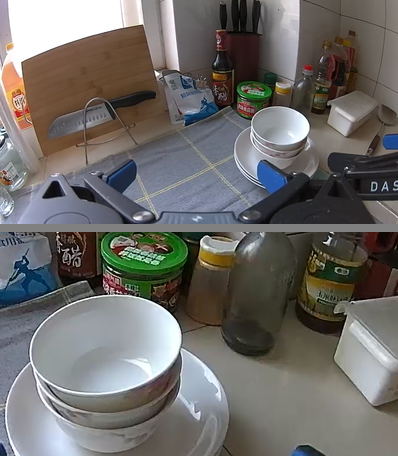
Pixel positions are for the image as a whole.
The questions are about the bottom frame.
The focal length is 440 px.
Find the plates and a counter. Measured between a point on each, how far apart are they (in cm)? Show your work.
Plates: at (194, 442), depth ≈ 34.3 cm
Counter: at (313, 413), depth ≈ 42.4 cm
Offset across the image ≈ 13.2 cm
Depth offset = 42.4 - 34.3 = 8.1 cm
Straight-line distance = sqrt(offset across the image^2 + depth offset^2) = sqrt(13.2^2 + 8.1^2) = 15.5 cm
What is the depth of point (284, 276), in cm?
42.9
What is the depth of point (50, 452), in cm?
33.9
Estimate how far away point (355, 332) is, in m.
0.421
